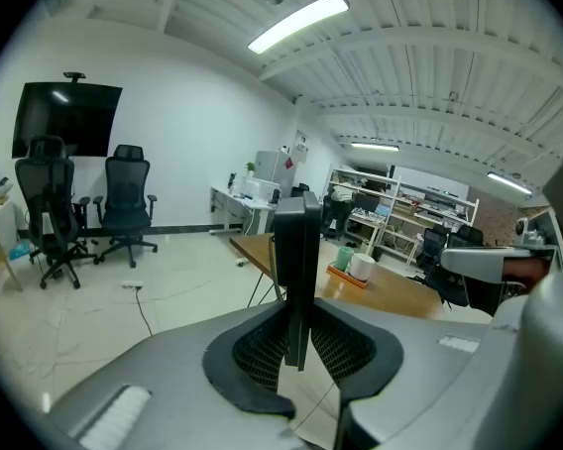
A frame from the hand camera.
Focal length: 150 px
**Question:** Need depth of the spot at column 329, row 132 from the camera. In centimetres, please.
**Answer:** 334.5 centimetres

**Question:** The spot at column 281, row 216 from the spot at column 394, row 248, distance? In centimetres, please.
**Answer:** 389.5 centimetres

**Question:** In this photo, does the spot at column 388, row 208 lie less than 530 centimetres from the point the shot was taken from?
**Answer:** yes

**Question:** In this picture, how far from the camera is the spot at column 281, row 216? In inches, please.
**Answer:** 3.0 inches

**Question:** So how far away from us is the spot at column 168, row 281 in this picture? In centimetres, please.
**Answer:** 110.3 centimetres

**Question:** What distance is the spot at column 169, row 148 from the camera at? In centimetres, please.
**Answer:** 148.4 centimetres

